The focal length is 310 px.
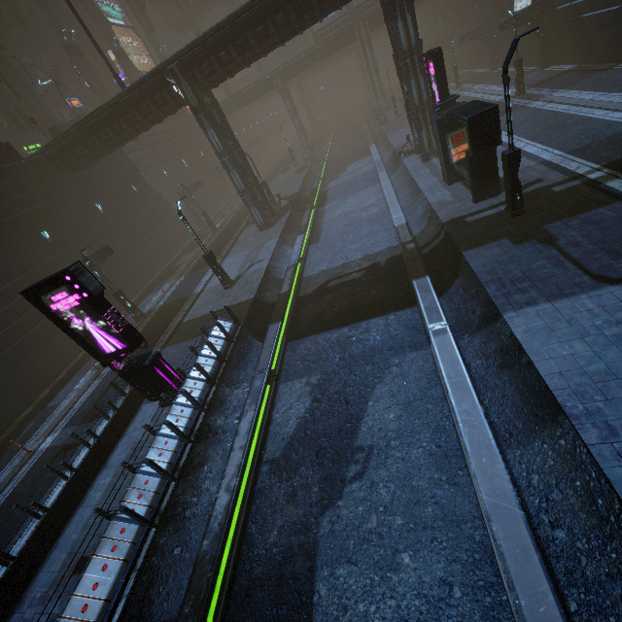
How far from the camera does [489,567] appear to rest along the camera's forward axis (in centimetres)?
582

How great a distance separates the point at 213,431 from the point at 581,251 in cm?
1310

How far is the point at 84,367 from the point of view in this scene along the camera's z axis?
19500mm

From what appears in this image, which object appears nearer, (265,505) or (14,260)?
(265,505)

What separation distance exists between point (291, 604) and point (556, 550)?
533 cm

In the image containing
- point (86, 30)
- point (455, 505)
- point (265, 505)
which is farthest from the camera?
point (86, 30)

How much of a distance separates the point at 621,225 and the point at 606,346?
202 inches

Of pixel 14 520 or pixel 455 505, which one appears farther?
pixel 14 520

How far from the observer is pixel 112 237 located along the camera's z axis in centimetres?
2714

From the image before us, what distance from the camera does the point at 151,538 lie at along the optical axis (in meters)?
8.03

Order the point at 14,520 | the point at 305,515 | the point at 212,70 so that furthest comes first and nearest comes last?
the point at 212,70 > the point at 14,520 > the point at 305,515

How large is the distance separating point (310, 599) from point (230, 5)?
2875 inches

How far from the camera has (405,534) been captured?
6762 millimetres

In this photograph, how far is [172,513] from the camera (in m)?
8.67

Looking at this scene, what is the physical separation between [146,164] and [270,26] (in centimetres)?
2225

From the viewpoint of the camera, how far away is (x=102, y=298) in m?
9.92

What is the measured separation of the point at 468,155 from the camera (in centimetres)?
1308

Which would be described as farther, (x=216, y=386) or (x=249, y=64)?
(x=249, y=64)

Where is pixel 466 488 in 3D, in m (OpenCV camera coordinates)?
(3.46, 3.96, 6.94)

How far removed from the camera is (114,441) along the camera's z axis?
466 inches

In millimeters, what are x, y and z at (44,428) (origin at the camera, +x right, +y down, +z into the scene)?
(-13276, 5828, 15477)

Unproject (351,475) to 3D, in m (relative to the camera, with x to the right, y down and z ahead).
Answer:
(1.07, 4.37, 8.24)

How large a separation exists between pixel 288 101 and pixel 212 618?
194 feet
